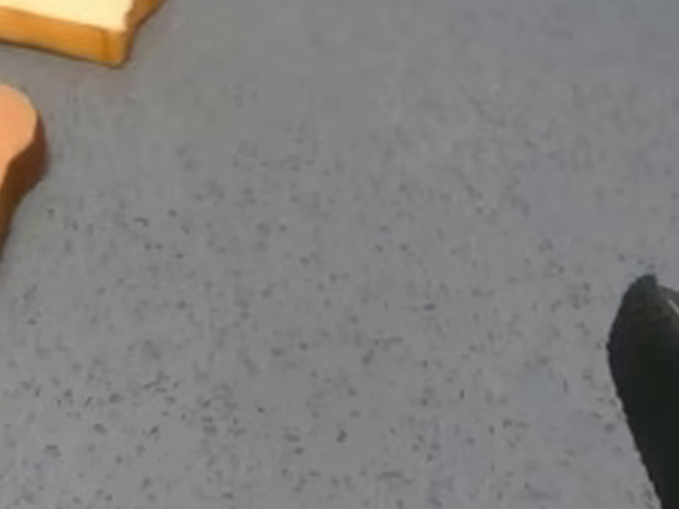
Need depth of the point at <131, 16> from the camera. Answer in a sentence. The picture puts the point at <131, 16> at a depth of 48.6cm.
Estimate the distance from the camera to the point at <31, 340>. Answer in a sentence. Relative to the camera, the point at <31, 340> sits at a depth of 33.5cm.
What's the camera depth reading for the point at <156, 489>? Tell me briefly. From the lens, the point at <156, 489> is about 29.6cm away.
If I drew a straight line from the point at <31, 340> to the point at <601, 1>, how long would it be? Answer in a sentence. The vector from the point at <31, 340> to the point at <601, 1> has a length of 39.8cm.
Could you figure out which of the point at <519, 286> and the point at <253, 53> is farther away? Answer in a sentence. Of the point at <519, 286> and the point at <253, 53>, the one sitting further away is the point at <253, 53>.
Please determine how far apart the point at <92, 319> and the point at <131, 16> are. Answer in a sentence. The estimated distance from the point at <131, 16> to the point at <92, 319> is 19.8cm.
